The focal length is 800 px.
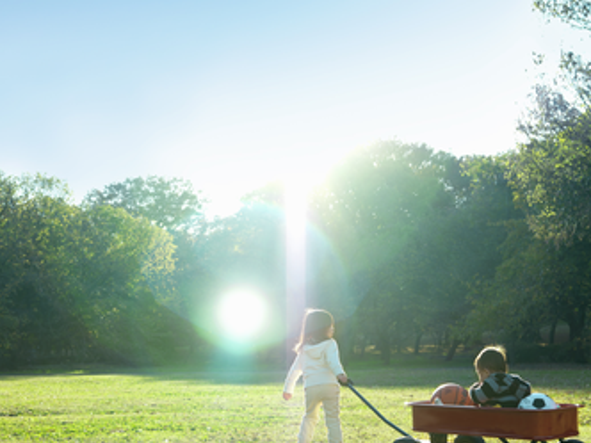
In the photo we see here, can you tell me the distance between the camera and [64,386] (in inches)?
940

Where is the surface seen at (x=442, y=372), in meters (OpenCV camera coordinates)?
(5.58, 5.76, 30.46)

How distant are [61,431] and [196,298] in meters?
34.7

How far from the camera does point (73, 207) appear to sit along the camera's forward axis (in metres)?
48.2

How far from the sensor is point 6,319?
3889 cm

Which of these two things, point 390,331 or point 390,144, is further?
point 390,144

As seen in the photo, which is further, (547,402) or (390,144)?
(390,144)

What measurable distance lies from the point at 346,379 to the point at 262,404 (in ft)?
31.2

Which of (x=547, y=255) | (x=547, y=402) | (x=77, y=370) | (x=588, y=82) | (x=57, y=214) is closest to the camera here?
(x=547, y=402)

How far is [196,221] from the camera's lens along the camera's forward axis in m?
71.4

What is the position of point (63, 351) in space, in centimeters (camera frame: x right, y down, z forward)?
(-1280, 716, 4356)

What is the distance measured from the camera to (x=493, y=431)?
281 inches

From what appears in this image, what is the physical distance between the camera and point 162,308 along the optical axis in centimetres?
4877

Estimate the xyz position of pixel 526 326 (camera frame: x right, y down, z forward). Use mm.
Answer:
(9423, 4301, 32853)

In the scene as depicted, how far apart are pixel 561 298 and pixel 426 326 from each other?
7.21 m

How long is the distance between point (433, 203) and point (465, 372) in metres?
18.4

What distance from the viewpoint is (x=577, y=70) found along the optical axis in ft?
74.1

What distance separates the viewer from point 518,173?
27.8m

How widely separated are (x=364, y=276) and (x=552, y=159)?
16054 millimetres

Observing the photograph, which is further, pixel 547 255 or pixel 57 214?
pixel 57 214

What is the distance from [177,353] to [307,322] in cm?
4178

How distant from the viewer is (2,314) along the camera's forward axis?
38918 millimetres

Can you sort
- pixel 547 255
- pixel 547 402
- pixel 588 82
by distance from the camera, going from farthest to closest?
pixel 547 255
pixel 588 82
pixel 547 402
